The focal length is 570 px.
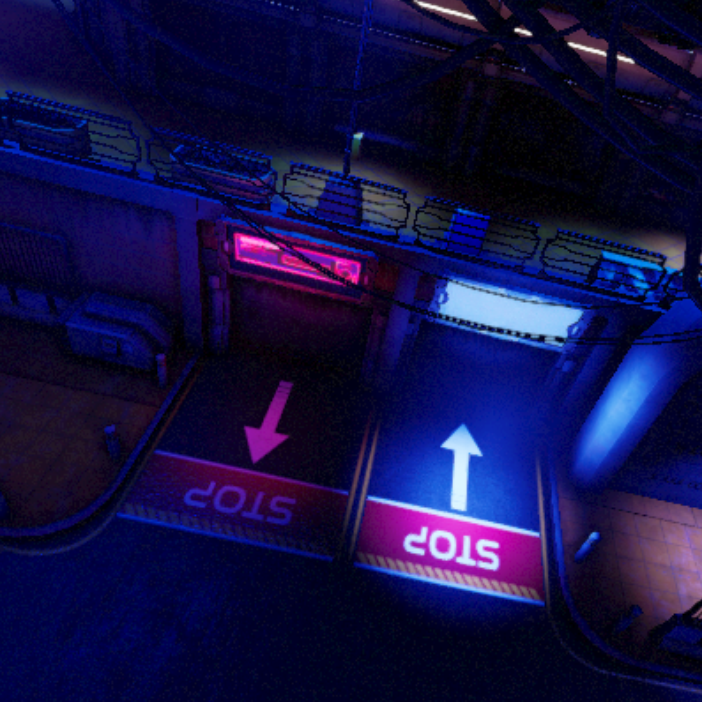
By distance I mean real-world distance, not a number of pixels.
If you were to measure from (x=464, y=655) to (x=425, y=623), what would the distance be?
979mm

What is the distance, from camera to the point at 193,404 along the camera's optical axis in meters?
15.1

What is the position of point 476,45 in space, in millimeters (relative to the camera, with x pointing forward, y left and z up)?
(5832, -1321, 3130)

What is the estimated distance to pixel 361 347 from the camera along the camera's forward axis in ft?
53.4

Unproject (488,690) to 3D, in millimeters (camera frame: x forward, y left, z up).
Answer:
(10503, -2716, -6617)

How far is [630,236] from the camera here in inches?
640

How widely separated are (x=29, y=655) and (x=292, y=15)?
617 inches

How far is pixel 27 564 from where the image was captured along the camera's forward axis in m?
11.6

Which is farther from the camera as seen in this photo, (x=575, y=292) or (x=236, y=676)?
(x=575, y=292)

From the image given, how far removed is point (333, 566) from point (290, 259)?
276 inches

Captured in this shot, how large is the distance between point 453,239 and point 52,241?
33.0 feet

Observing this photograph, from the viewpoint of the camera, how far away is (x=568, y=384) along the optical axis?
1490 cm

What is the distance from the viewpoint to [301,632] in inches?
435

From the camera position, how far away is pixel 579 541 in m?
13.0

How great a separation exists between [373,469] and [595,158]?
38.3 feet

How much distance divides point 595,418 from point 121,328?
12.0 m

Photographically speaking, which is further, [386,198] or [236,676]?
[386,198]

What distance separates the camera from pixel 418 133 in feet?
58.1

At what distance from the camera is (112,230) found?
1472 centimetres

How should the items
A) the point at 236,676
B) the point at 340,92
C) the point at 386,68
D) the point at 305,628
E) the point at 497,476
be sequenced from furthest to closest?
the point at 386,68 → the point at 497,476 → the point at 305,628 → the point at 236,676 → the point at 340,92

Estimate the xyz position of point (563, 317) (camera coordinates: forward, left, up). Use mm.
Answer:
(13005, -5094, 792)

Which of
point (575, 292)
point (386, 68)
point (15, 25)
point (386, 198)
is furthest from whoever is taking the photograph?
point (15, 25)

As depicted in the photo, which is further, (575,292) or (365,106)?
(365,106)
